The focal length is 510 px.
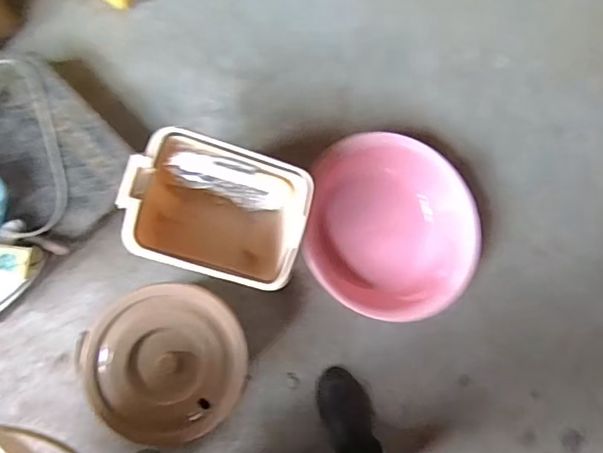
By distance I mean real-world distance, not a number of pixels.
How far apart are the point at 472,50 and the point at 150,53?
707mm

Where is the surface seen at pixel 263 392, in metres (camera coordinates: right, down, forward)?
(-0.079, 0.342, 1.047)

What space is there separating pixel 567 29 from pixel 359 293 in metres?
0.88

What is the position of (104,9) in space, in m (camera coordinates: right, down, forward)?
(-0.396, -0.436, 1.017)

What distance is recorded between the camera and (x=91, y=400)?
799mm

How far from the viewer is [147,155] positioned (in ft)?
2.37

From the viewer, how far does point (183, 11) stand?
3.482ft

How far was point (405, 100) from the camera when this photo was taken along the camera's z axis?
1.17m

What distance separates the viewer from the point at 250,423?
1.04m

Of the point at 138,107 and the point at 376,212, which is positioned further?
the point at 376,212

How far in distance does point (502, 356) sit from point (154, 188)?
87.3 centimetres

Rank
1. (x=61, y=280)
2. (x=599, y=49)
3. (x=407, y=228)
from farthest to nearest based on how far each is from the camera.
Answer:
(x=599, y=49) → (x=407, y=228) → (x=61, y=280)

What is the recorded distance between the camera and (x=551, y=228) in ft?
4.04

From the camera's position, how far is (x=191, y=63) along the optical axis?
106.5cm

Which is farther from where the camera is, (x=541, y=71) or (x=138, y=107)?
(x=541, y=71)

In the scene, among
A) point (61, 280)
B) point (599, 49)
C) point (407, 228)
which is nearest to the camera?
point (61, 280)

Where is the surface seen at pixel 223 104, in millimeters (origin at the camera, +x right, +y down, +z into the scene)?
(-165, -256, 1069)

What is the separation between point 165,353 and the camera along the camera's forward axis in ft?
2.65

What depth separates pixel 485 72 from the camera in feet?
3.82

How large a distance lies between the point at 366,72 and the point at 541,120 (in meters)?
0.43

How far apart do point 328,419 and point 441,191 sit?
0.53 metres

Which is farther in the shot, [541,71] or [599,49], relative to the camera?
[599,49]

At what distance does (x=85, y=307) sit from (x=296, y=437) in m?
0.51
